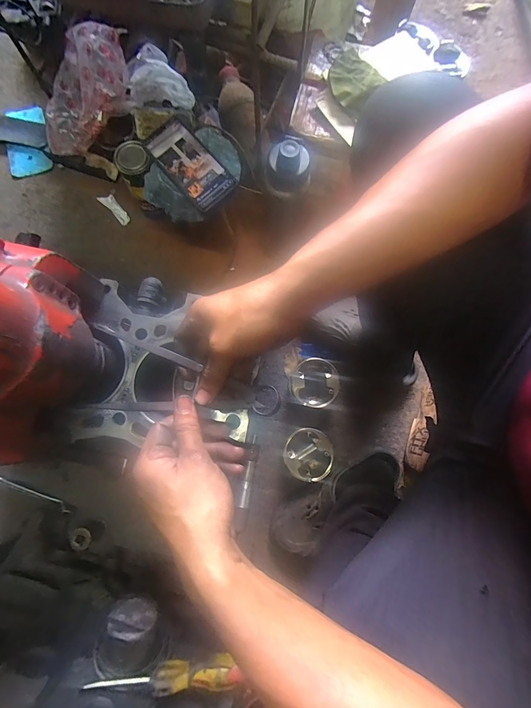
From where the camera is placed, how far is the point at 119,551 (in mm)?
603

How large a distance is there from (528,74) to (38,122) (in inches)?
49.16

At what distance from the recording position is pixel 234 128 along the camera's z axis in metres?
0.658

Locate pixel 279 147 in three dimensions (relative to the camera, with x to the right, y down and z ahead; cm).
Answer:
(2.0, -30.1, 46.4)

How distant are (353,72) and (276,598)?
78.3 centimetres

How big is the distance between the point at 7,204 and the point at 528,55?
4.456 ft

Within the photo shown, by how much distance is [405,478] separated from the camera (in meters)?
0.630

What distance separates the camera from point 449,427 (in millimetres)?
378

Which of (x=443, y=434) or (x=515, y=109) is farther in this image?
(x=443, y=434)

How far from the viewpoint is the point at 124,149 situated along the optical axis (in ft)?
1.958

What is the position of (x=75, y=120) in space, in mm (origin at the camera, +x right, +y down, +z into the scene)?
(-395, -486, 662)

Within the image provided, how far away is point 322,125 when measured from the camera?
594 mm

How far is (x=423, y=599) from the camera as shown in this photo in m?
0.280

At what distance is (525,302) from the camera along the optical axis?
33.6 cm

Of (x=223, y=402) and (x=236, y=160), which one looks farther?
(x=236, y=160)

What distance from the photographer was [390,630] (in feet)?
0.862

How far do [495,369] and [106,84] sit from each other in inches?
33.24

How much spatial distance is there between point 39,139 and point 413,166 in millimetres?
902

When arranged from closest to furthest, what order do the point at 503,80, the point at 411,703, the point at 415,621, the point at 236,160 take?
the point at 411,703
the point at 415,621
the point at 236,160
the point at 503,80

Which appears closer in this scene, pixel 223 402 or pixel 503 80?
pixel 223 402

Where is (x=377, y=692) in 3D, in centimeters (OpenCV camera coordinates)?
(6.8, 20.7, 19.4)

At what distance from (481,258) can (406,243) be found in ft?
0.412

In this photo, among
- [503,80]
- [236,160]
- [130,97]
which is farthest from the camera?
[503,80]
